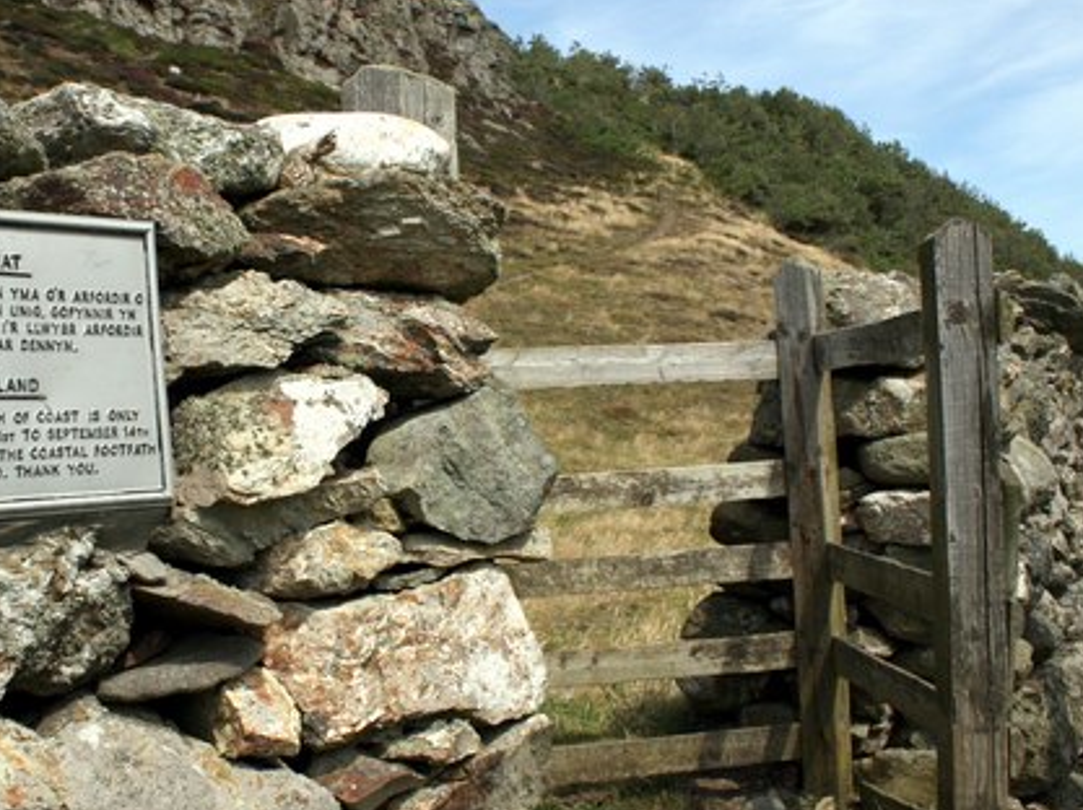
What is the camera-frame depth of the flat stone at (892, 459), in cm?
552.7
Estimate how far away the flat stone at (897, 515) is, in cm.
548.2
